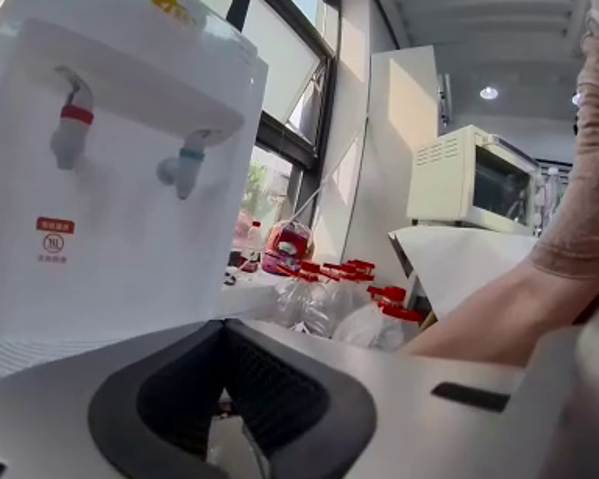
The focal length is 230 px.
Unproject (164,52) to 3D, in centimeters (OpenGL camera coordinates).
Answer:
(-11.1, 17.2, -14.9)

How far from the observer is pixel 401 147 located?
4.271 feet

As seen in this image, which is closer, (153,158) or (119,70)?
(119,70)

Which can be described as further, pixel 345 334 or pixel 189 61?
pixel 345 334

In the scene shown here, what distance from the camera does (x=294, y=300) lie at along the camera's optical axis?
78.4 centimetres

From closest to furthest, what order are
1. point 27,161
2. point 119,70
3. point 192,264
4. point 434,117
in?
point 27,161 → point 119,70 → point 192,264 → point 434,117

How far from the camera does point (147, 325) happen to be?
0.776 ft

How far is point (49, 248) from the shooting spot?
0.134 meters

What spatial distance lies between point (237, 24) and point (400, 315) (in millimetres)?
1224

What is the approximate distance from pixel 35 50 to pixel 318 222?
1.496 meters

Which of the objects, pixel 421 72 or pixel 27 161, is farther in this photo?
pixel 421 72

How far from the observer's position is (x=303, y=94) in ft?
4.739

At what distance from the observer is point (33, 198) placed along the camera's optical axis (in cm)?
11.2

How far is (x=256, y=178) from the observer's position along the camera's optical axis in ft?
4.448

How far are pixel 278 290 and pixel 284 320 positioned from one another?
0.343 feet

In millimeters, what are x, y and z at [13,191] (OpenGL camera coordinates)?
(-218, 31, -94)

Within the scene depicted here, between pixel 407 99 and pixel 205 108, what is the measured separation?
1.471 meters

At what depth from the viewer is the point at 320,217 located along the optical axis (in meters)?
1.525

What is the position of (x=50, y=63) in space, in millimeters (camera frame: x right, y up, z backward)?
(-175, 132, -80)

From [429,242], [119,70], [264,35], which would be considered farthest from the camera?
[264,35]

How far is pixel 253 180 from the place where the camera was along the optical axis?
4.404 feet

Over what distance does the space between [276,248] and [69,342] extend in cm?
98.2

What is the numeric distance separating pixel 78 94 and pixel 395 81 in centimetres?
167.0
